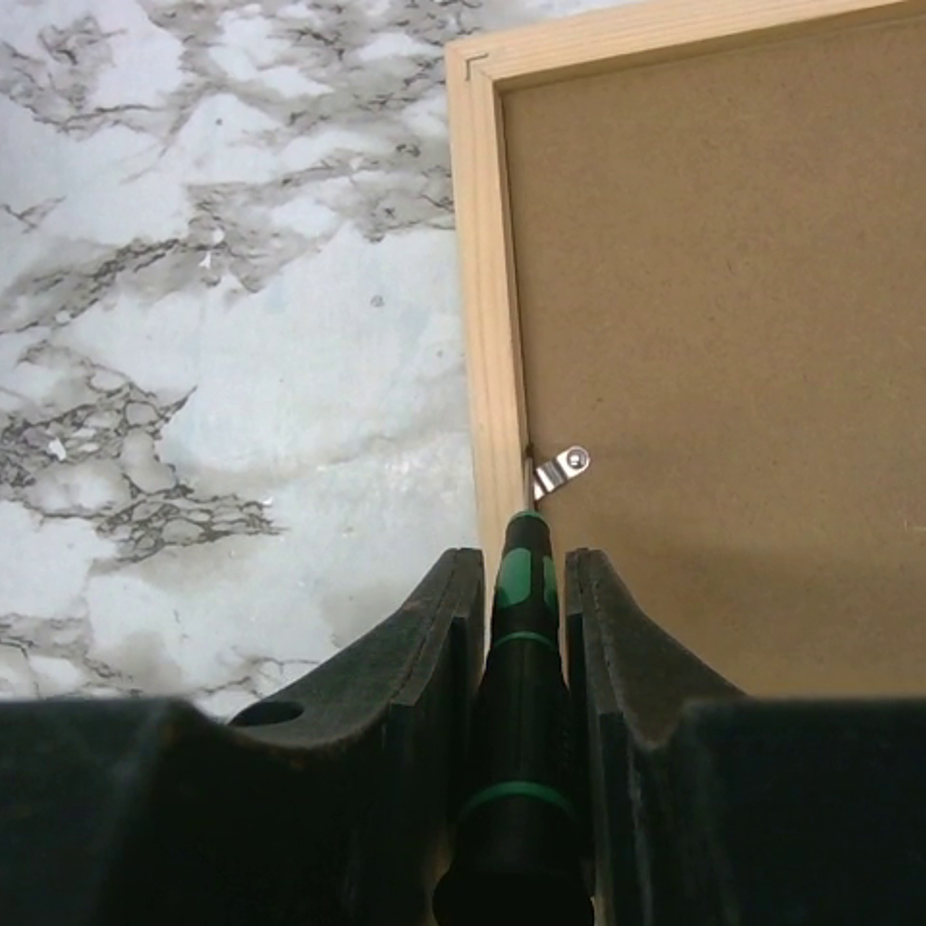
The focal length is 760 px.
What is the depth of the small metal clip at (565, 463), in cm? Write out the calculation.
Real span ≈ 1.8 cm
Endpoints: (532, 483), (585, 451)
Apparent span = sqrt((585 - 532)^2 + (483 - 451)^2) = 62 px
Depth = focal length * real span / apparent span = 760 * 1.8 / 62 = 22.1 cm
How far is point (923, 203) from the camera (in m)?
0.20
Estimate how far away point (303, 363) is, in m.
0.25
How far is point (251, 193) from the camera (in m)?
0.26
